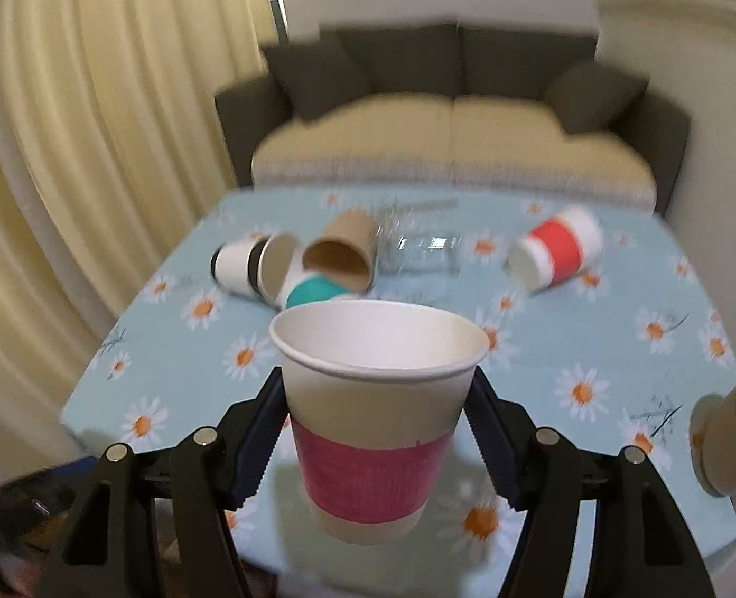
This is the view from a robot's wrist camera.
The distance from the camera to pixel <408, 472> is 0.090 meters.
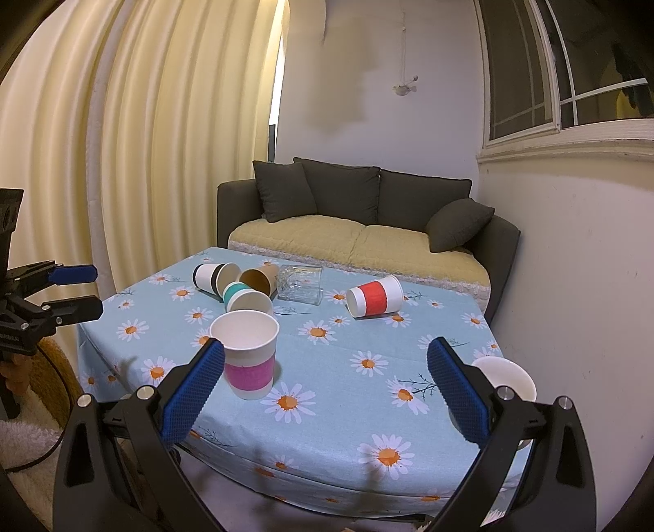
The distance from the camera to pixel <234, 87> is 1.146 meters.
